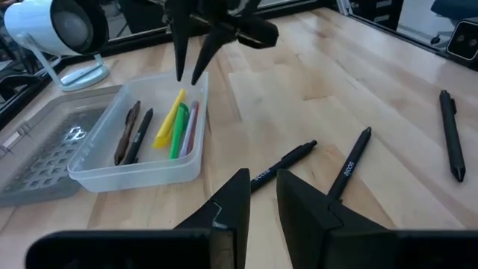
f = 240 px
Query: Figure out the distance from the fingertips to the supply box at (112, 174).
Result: approx. 198mm
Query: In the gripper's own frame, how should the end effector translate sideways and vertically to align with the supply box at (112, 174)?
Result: 142mm left and 65mm down
